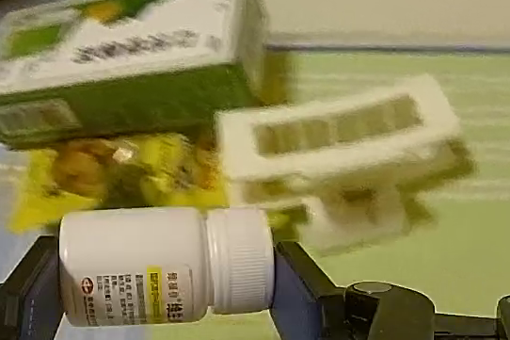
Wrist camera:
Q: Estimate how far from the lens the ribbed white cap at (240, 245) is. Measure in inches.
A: It's about 5.3 inches away.
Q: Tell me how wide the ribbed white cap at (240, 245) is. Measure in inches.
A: 0.5 inches wide.
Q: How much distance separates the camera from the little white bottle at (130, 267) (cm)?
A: 13.2 centimetres, roughly.
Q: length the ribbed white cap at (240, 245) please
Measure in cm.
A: It comes to about 2.1 centimetres.
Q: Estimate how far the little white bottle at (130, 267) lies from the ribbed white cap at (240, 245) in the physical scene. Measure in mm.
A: They're about 22 millimetres apart.
